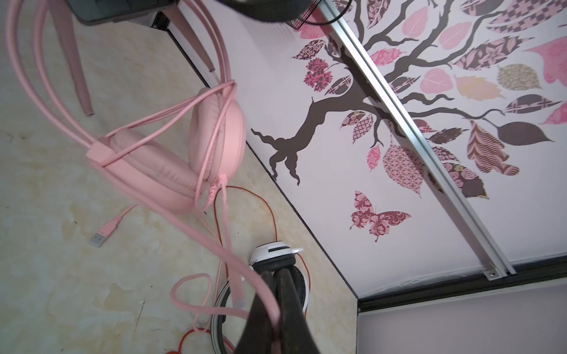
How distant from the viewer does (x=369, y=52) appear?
1.702 ft

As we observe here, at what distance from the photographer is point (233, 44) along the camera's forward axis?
25.37 inches

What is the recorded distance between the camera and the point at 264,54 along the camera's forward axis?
62.1cm

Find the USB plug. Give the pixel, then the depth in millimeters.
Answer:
(103, 234), 299 millimeters

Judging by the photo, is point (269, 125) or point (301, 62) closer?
point (301, 62)

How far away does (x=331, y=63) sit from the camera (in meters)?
0.563

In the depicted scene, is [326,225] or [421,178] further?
[326,225]

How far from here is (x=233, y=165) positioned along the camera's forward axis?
0.253 metres

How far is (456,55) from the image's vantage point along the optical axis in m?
0.456

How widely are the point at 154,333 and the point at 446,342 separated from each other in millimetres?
705

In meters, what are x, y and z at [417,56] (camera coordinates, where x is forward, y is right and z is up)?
(0.484, 0.347, 0.254)

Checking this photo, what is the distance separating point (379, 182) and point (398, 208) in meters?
0.100

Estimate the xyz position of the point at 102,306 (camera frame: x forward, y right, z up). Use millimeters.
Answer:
(265, -230, -174)

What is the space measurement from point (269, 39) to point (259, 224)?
1.679ft

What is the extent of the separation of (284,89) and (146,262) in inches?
21.51

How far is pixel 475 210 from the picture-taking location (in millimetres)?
539

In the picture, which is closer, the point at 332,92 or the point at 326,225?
the point at 332,92

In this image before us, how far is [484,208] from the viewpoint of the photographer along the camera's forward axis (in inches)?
20.86
